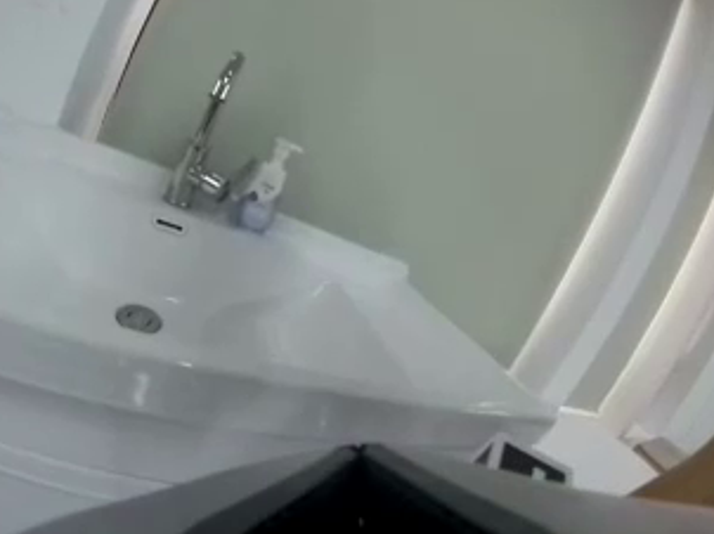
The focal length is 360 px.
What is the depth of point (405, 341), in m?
0.531
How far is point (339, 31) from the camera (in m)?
0.720
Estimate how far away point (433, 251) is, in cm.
102.0
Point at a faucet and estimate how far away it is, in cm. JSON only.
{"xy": [187, 178], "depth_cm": 54.5}
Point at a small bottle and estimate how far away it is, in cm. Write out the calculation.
Position in the image: (256, 199)
Endpoints: (245, 228), (281, 141)
Span in the image = sqrt((281 - 245)**2 + (228 - 141)**2) = 94 px
Real span ~ 16.4 cm
Distance = focal length * real span / span in the image = 360 * 16.4 / 94 = 62.8 cm
